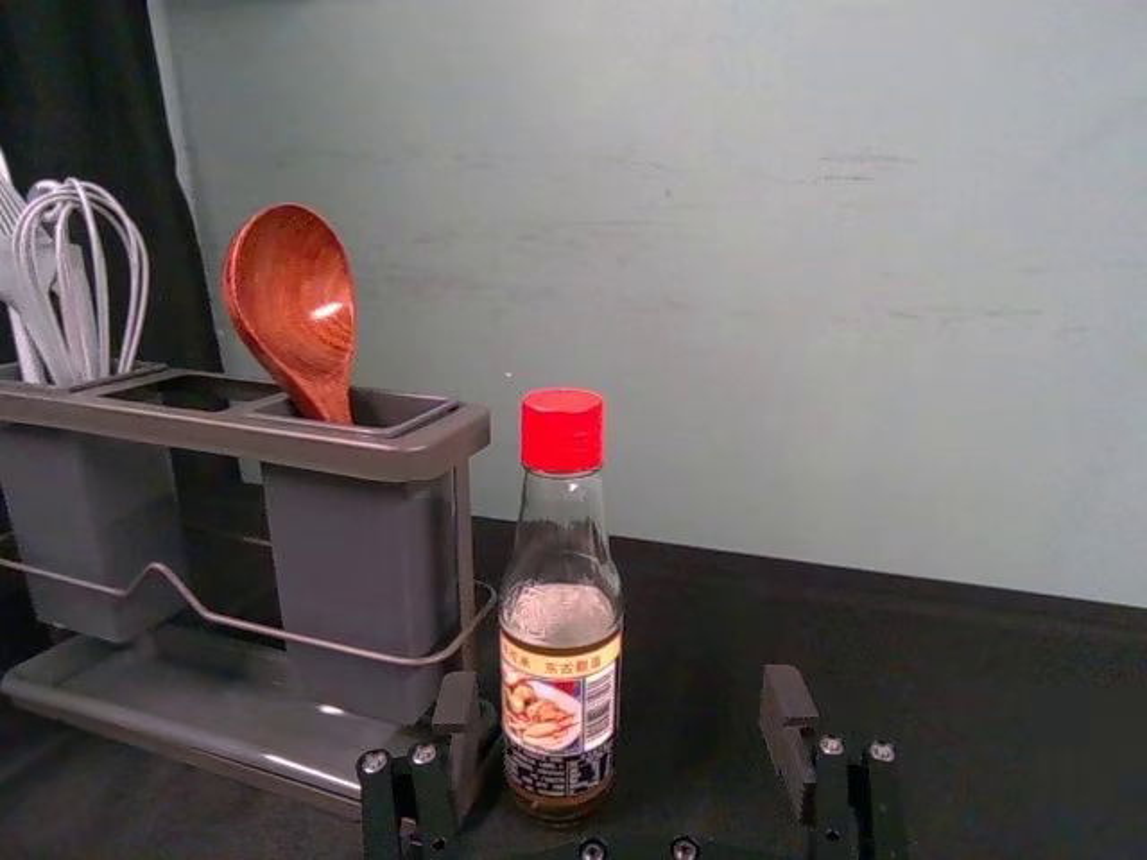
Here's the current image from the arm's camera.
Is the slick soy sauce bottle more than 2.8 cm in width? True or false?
True.
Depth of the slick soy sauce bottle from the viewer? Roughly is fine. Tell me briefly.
From the lens, the slick soy sauce bottle is about 25 cm away.
